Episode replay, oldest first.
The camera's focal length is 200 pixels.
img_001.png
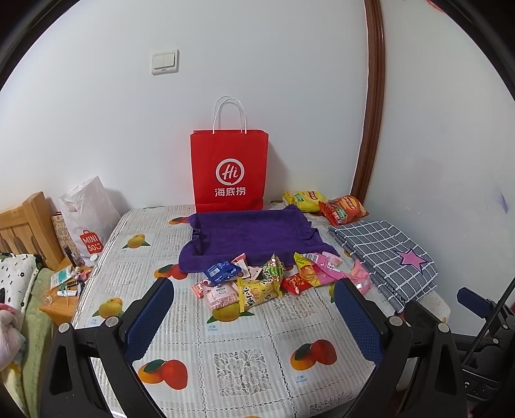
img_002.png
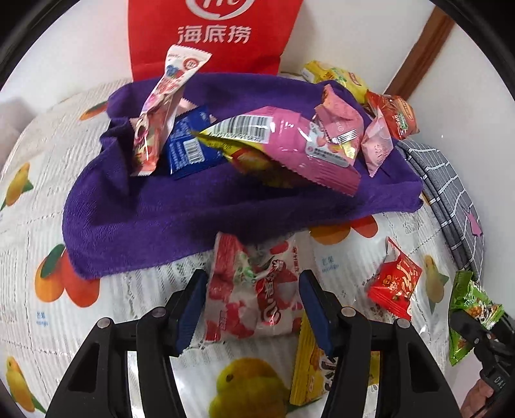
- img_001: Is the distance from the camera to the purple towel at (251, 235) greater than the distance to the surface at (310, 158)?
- no
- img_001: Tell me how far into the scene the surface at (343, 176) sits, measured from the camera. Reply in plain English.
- 31.9 inches.
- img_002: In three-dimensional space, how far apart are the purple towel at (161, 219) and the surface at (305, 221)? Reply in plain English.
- I get 3.8 inches.
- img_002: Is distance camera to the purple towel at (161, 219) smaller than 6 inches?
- yes
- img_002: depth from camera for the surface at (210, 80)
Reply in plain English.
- Maybe 7.7 inches.
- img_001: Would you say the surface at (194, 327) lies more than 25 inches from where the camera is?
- no
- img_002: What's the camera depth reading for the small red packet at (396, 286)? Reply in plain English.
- Looks like 5.0 inches.
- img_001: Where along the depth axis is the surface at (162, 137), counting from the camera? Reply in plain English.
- I'd estimate 22.4 inches.
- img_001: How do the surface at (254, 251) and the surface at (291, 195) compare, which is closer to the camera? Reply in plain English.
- I'd say the surface at (254, 251).
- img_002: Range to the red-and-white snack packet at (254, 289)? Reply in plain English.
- It's about 4.2 inches away.
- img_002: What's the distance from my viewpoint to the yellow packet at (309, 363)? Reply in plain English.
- It's roughly 3.7 inches from the lens.
